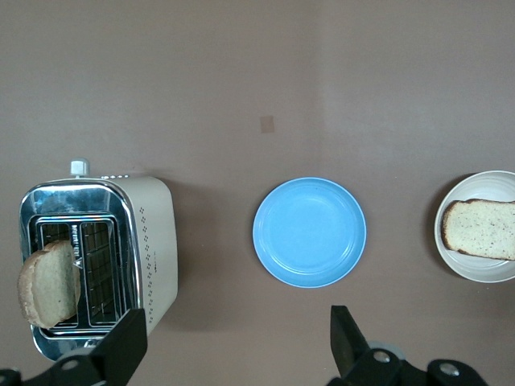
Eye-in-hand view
Is the toaster seen at x=145, y=249 positioned to the left or right of the gripper in this frame? -> Left.
How far ahead of the fingertips is the toaster seen at x=145, y=249, measured along the gripper's pointing direction in inches? -> Around 10.2 inches.
